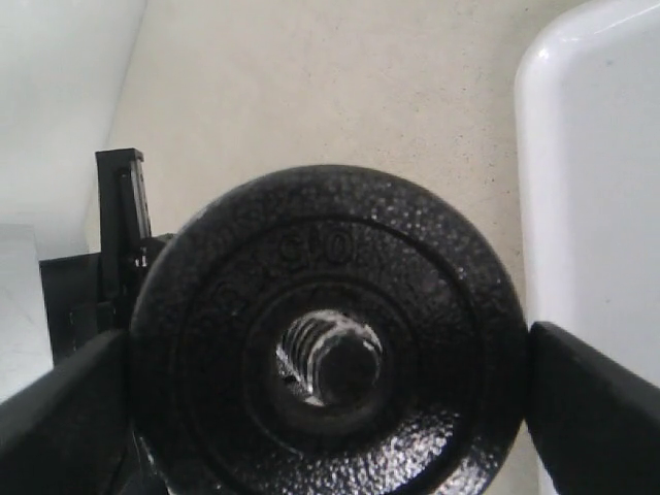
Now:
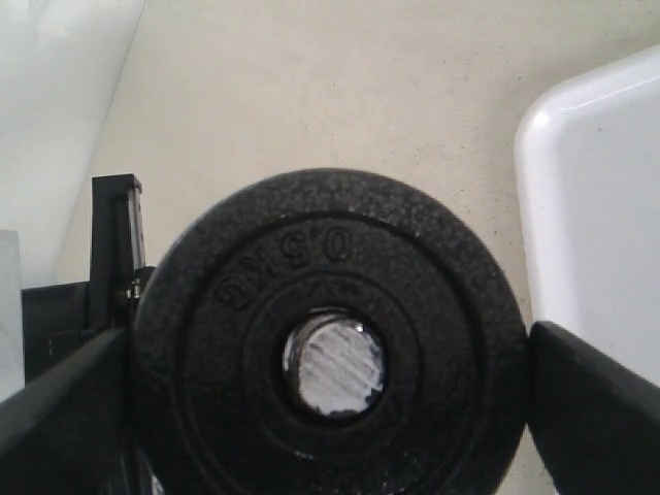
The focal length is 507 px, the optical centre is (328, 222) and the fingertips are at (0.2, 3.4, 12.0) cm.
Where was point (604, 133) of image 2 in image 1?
[612, 68]
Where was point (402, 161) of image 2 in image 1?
[402, 107]
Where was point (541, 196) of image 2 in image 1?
[540, 139]
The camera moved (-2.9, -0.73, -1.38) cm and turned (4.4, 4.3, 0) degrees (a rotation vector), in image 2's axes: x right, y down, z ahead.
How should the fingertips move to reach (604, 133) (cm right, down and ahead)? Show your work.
Match in image 1: (612, 68)
Lens distortion: small
Corrected for the turn = (612, 68) rotated by (-4.4, -4.3, 0) degrees = (559, 115)
Parallax in x = 559 - 604 = -45 px
Pixels from centre = 559 - 328 = 231 px
Depth = (focal length · move right - pixels from centre · move ahead) / parallax = (507 · (-2.9) - 231 · (-1.38)) / (-45) = (-1470.3 - (-318.78)) / (-45) = -1151.52 / (-45) = 25.6 cm
Right of the camera ≈ 13.8 cm
Down from the camera ≈ -4.4 cm
From the fingertips = (right, down, depth) - fingertips = (13.8, -4.4, 25.6) - (0.2, 3.4, 12.0) = (13.6, -7.8, 13.6) cm
Between the fingers? no
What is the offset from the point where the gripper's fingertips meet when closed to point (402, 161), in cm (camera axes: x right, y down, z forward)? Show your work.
Match in image 1: (402, 107)
Lens distortion: small
Corrected for the turn = (402, 107) rotated by (-4.4, -4.3, 0) degrees = (363, 148)
Parallax in x = 363 - 402 = -39 px
Pixels from centre = 363 - 328 = 35 px
Depth = (focal length · move right - pixels from centre · move ahead) / parallax = (507 · (-2.9) - 35 · (-1.38)) / (-39) = (-1470.3 - (-48.3)) / (-39) = -1422 / (-39) = 36.5 cm
Right of the camera = (x - centre x) · depth / focal length = (402 - 328) · 36.5 / 507 = 5.3 cm
Down from the camera = (y - centre y) · depth / focal length = (161 - 222) · 36.5 / 507 = -4.4 cm
From the fingertips = (right, down, depth) - fingertips = (5.3, -4.4, 36.5) - (0.2, 3.4, 12.0) = (5.1, -7.8, 24.5) cm
Between the fingers? no
